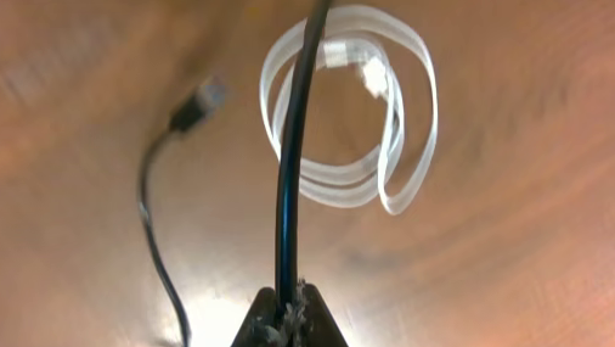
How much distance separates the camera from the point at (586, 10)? 33.7cm
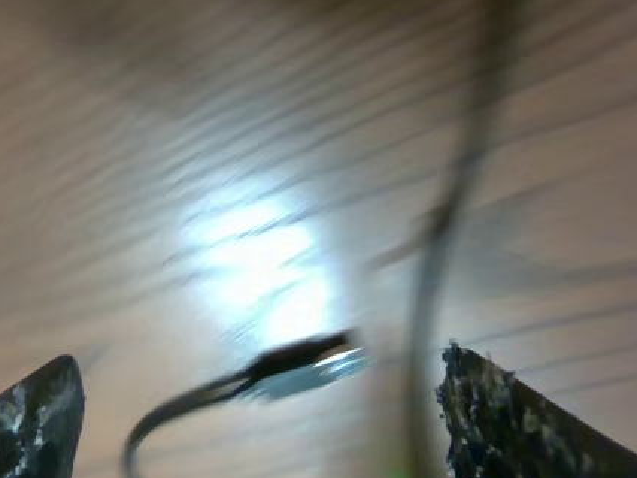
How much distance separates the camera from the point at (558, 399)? 20.2cm
